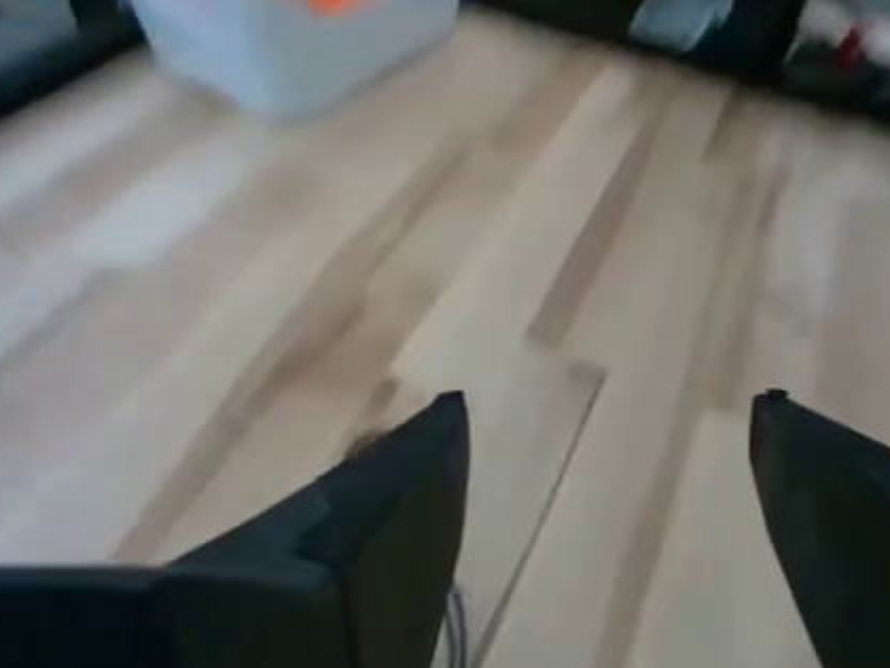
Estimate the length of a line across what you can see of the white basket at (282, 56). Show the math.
True size ≈ 18.6 cm
Opposite edges: (136, 12), (443, 34)
Size in the image = √((443 - 136)² + (34 - 12)²) = 308 px
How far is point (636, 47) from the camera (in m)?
0.501
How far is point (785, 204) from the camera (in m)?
0.404
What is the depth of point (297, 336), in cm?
30.2
